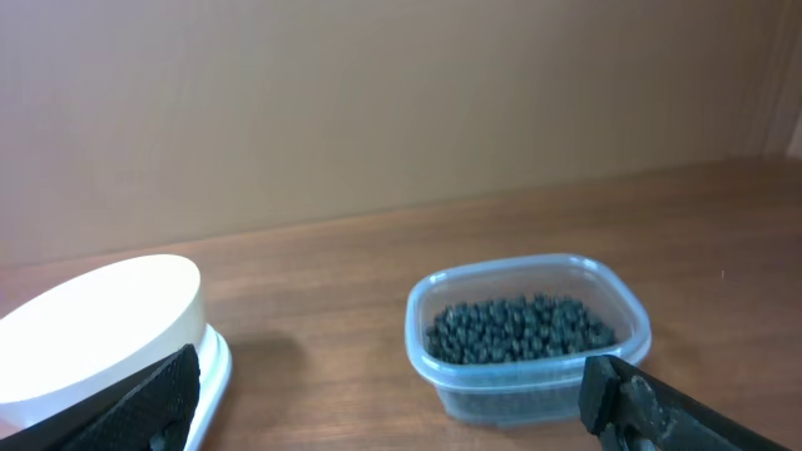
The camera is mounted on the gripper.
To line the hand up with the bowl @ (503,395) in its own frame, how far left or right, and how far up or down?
It's 7 cm to the right and 14 cm down in the gripper's frame.

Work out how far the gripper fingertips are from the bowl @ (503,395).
That's about 19 cm.

